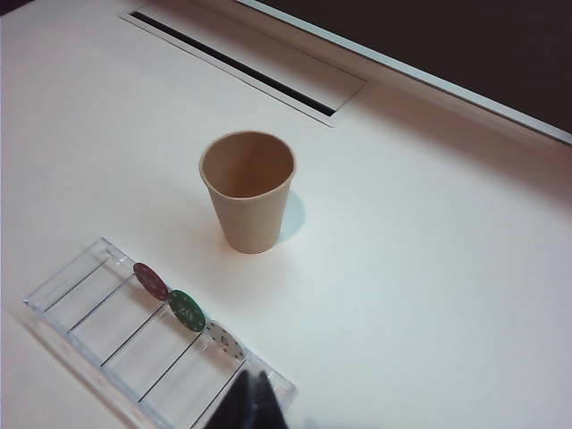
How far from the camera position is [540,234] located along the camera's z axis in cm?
39.9

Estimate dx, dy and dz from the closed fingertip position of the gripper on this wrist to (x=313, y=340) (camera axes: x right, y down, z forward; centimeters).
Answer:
(2.7, 6.5, 23.2)

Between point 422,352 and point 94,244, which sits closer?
point 422,352

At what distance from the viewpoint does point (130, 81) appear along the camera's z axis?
0.52m

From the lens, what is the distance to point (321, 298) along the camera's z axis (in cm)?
35.0

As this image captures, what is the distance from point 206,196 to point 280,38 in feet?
1.01

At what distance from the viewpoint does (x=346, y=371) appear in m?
0.31

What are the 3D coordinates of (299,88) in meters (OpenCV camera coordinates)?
(0.011, -0.161, 0.526)

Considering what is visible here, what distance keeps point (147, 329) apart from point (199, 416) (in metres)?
0.08

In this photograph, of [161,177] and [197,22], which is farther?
[197,22]

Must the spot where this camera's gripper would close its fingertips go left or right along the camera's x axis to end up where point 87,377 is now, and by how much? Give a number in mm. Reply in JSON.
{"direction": "left", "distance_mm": 143}

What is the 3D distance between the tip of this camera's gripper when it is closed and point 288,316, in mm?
248

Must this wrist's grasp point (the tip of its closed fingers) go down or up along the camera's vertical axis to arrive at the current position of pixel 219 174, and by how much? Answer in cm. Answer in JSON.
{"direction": "up", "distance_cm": 7.0}

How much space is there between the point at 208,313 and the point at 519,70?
16.27 inches

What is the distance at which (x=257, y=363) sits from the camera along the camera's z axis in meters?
0.32

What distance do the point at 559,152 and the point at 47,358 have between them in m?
0.55

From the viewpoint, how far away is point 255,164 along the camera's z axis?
0.36 m

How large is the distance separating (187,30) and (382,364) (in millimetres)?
527

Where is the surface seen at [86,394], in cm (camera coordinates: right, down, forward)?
(-14.9, 13.2, 29.7)

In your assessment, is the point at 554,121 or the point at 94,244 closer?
the point at 94,244

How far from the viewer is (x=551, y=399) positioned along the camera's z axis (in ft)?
1.01

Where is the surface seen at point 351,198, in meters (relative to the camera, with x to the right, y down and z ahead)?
(0.062, -0.015, 0.418)

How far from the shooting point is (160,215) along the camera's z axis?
1.301 feet

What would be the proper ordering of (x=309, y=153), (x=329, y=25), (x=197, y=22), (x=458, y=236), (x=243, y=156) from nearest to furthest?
(x=243, y=156), (x=458, y=236), (x=309, y=153), (x=329, y=25), (x=197, y=22)

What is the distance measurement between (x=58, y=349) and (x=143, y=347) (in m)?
0.07

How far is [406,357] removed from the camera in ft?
1.05

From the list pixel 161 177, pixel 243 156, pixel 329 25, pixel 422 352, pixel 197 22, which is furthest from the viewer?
pixel 197 22
